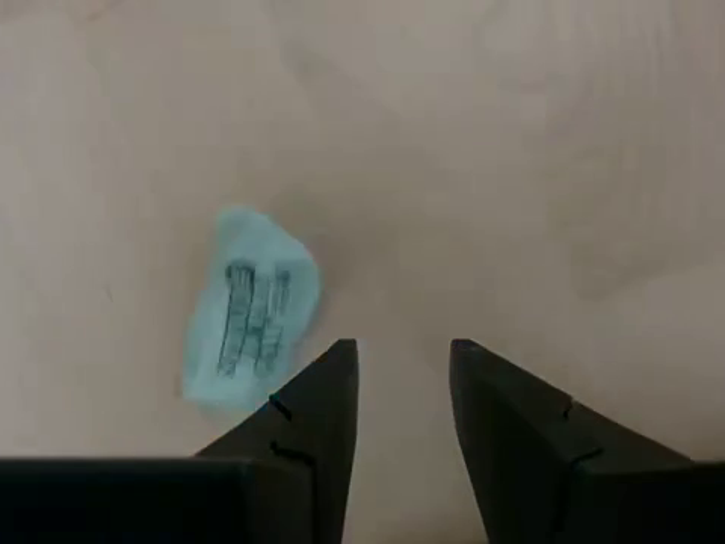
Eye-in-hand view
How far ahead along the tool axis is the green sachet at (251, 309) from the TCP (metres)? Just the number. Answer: 0.03
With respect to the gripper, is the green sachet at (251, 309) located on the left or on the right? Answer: left
